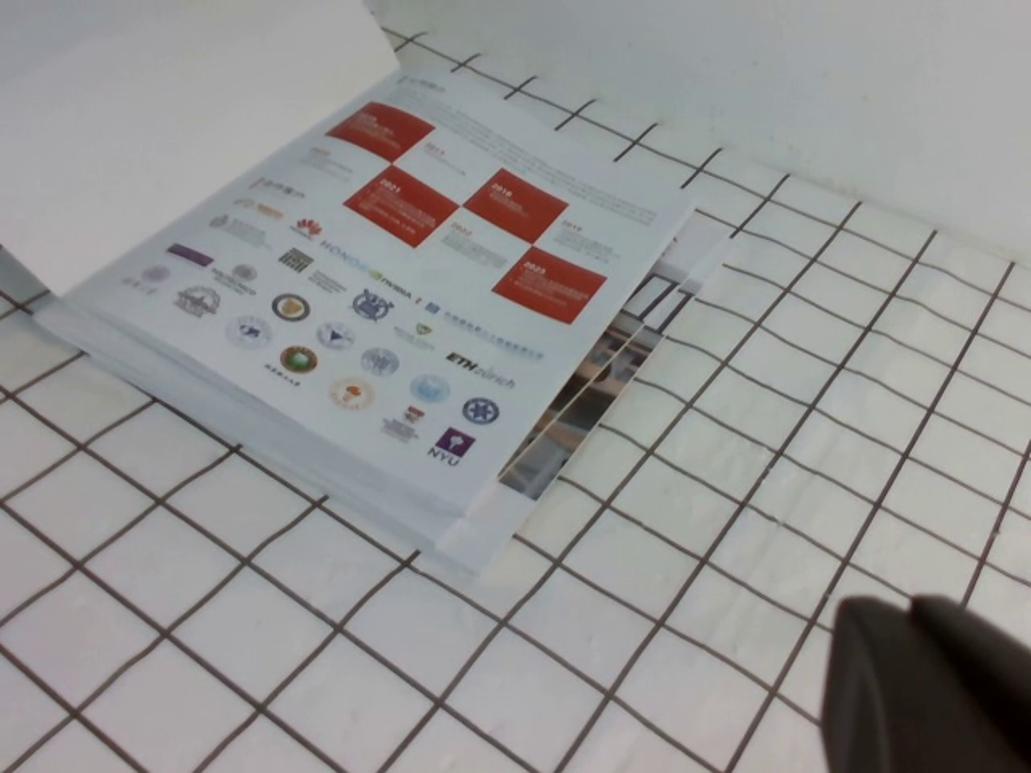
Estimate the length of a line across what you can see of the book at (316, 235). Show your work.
Actual size ≈ 30.0 cm
Edges: (31, 66), (602, 405)
Size in the image = √((602 - 31)² + (405 - 66)²) = 664 px
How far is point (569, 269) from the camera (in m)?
0.52
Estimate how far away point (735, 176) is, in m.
0.62
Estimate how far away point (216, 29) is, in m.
0.52
